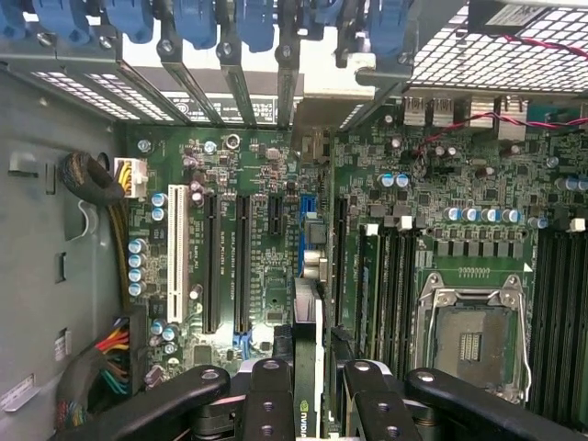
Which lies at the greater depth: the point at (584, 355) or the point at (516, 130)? point at (584, 355)
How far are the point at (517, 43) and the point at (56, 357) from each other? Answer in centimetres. 24.6
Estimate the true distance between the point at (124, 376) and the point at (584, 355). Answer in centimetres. 30.7
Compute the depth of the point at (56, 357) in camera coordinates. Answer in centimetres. 17.3
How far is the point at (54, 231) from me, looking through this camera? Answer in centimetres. 16.9
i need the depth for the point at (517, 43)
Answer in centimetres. 14.1
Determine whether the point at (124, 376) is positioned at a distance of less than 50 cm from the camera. yes
